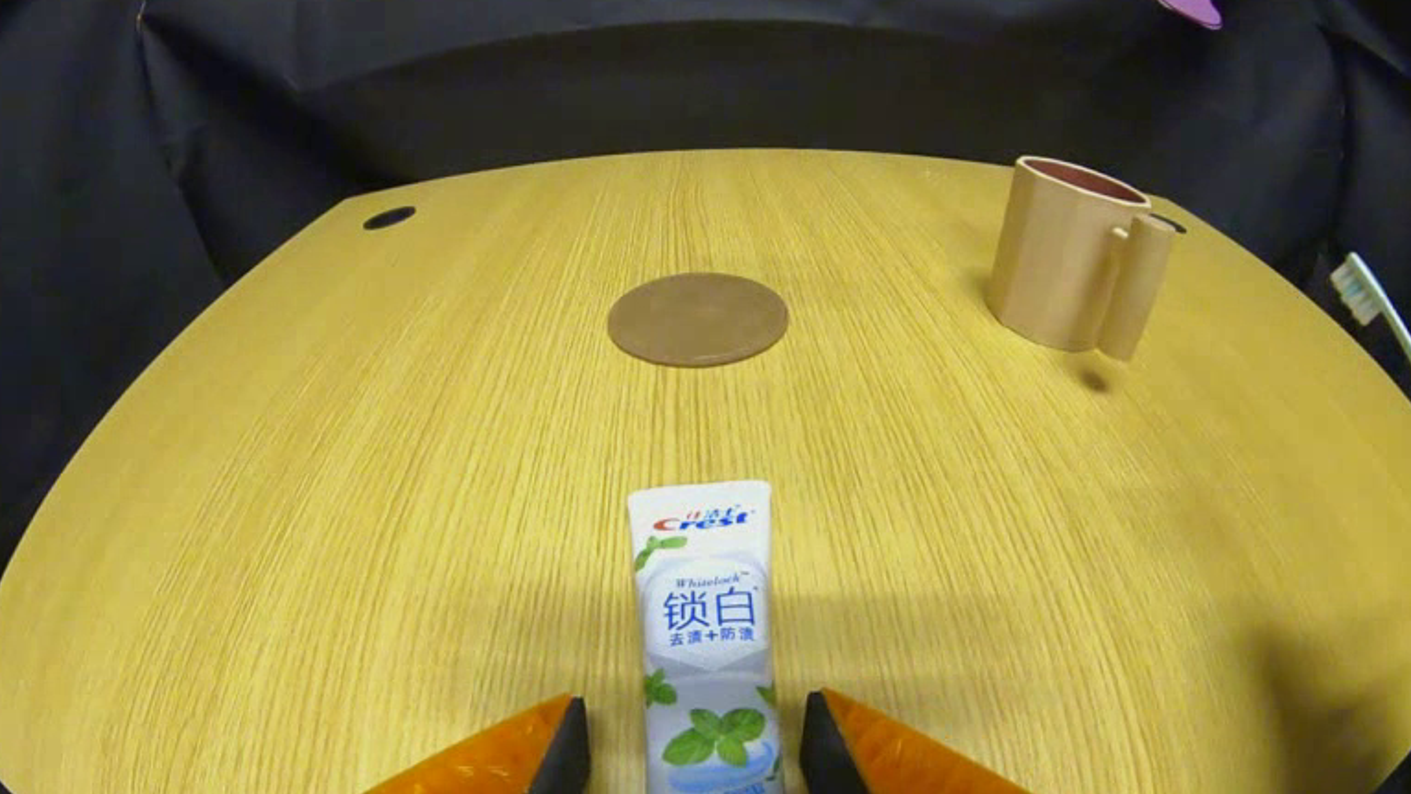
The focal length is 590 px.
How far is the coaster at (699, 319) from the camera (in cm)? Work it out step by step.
True size ≈ 9.3 cm
Opposite edges: (608, 320), (789, 320)
Size in the image = 789 - 608 = 181 px
Depth = focal length * true size / size in the image = 590 * 9.3 / 181 = 30.3 cm
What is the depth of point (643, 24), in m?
0.421
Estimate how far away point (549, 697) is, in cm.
15.5
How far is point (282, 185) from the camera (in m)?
0.491
